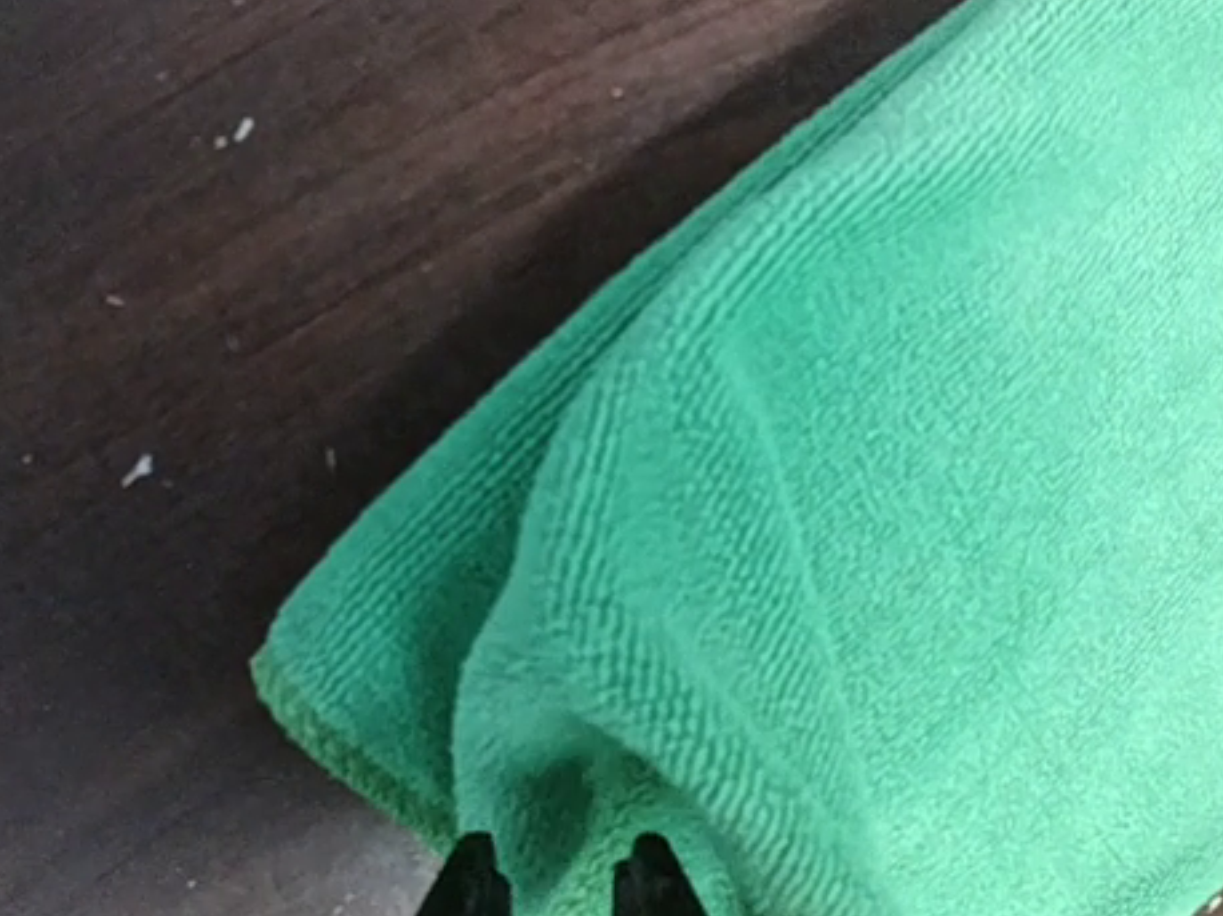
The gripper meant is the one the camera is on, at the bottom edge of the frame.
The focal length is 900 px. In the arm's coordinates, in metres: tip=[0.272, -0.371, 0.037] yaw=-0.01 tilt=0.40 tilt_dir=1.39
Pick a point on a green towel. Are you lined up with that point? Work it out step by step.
Green towel: at (911, 556)
Spot straight below the gripper: (556, 848)
Gap right in the picture ≈ 0.045 m
Gap up in the picture ≈ 0.034 m
Picture right, in the arm's axes = (cos(yaw), sin(yaw)) = (cos(-0.01), sin(-0.01)) = (1.000, -0.010)
Picture up, in the arm's axes = (-sin(yaw), cos(yaw)) = (0.010, 1.000)
Move = gap right · picture right + gap up · picture up = 0.045 · (1.000, -0.010) + 0.034 · (0.010, 1.000) = (0.045, 0.034) m
Goal = tip + move = (0.272, -0.371) + (0.045, 0.034) = (0.317, -0.337) m
Length of the move = √(0.045² + 0.034²) = 0.056 m
Lined up (within 0.02 m)? 0.056 ≥ 0.02, so no
